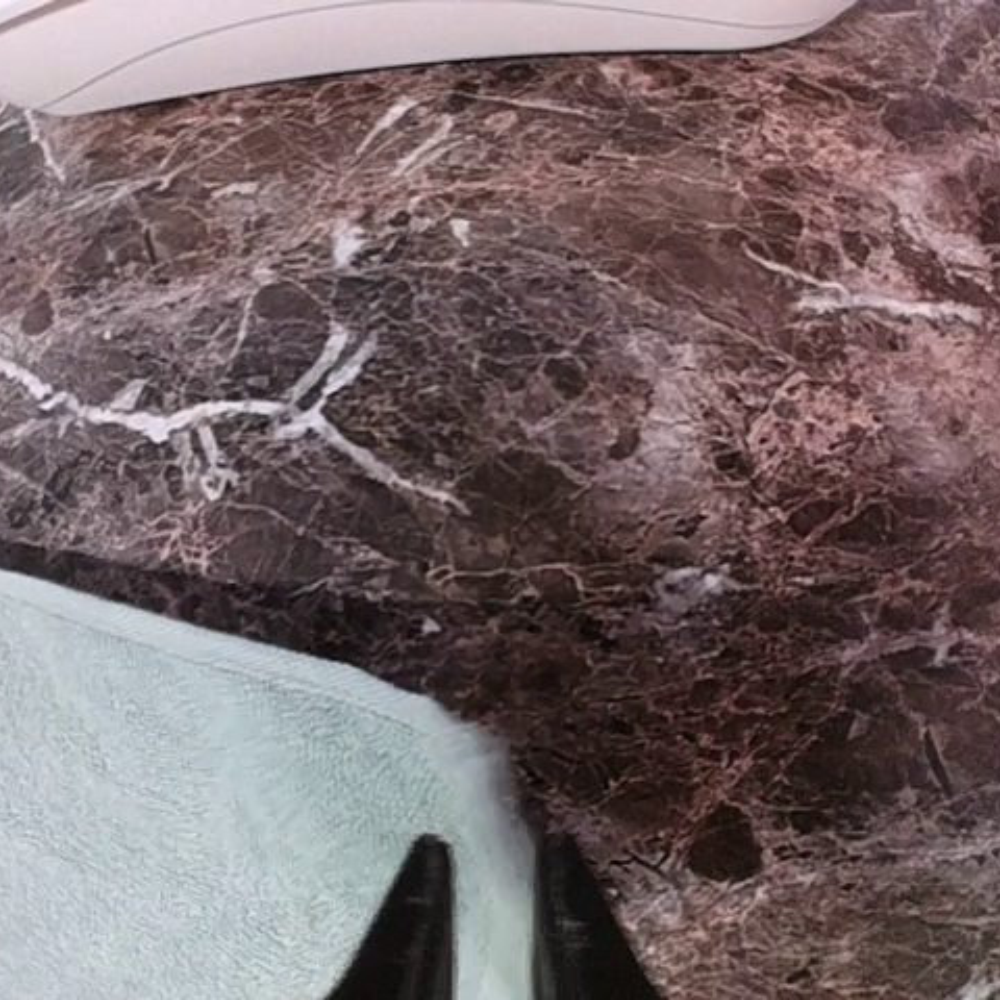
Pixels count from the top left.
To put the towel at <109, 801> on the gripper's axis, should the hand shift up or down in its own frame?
down
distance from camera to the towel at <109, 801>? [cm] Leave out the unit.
15.9
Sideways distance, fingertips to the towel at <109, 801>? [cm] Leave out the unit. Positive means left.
10.1
